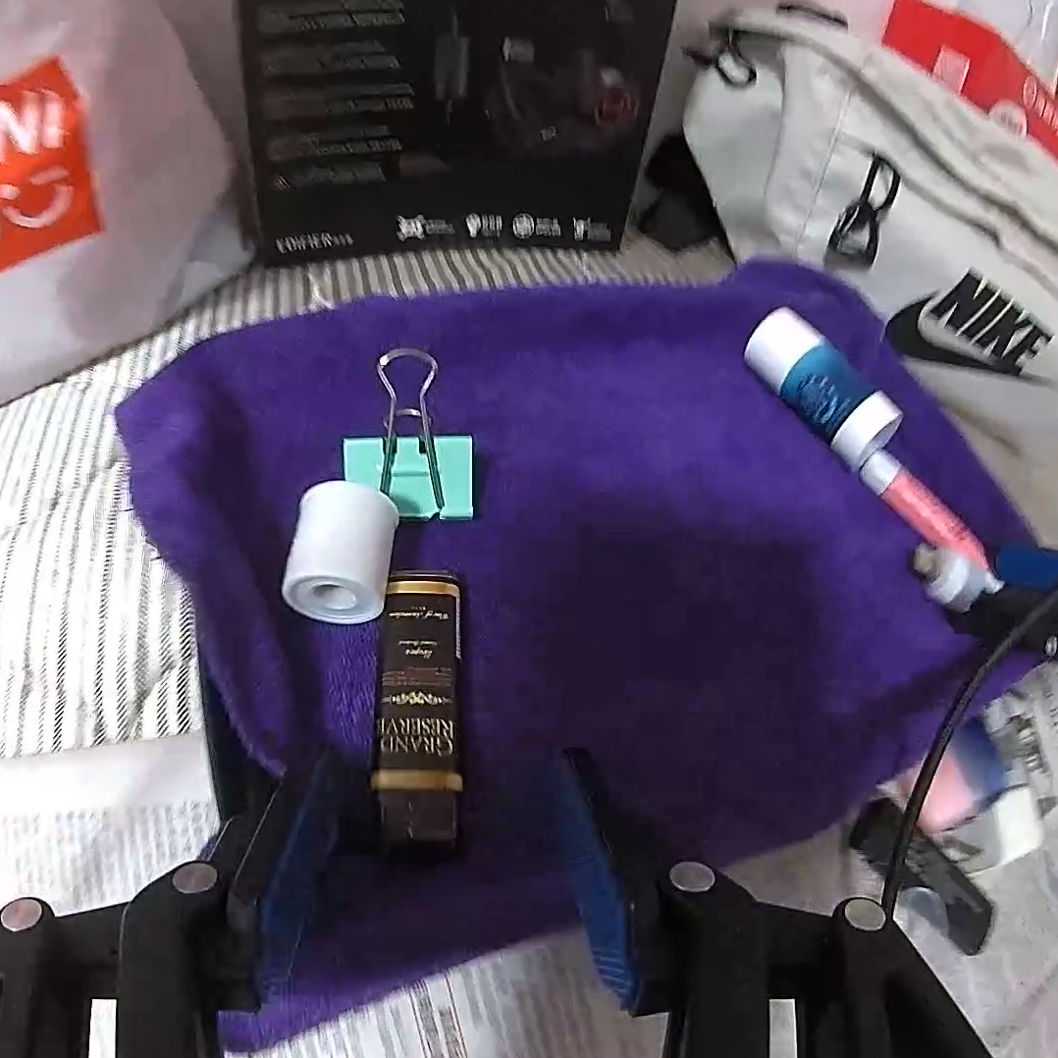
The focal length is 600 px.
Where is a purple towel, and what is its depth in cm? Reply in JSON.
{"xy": [694, 603], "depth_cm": 18.5}
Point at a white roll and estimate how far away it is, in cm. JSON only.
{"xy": [340, 558], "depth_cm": 15.6}
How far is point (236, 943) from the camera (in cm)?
6.8
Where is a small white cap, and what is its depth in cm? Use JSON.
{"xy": [781, 342], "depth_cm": 22.0}
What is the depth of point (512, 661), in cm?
17.3
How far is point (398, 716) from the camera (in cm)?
15.3
